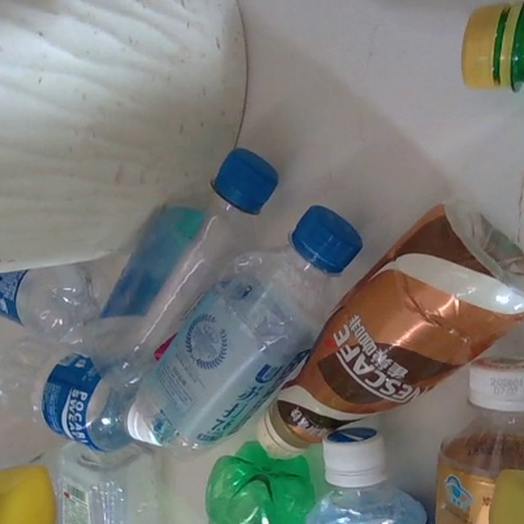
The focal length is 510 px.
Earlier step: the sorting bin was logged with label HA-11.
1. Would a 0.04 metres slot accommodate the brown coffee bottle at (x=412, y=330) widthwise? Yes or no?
No
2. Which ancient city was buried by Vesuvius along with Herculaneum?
Pompeii
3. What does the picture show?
Several empty-looking drink bottles, some with blue or white caps, lie jumbled on a pale surface beside a large off-white object.
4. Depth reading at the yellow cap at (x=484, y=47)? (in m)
Close to 0.190 metres.
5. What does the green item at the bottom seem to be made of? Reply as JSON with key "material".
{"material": "plastic"}
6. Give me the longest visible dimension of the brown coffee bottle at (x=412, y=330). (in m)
Roughly 0.159 metres at its longest.
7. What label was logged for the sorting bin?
HA-11
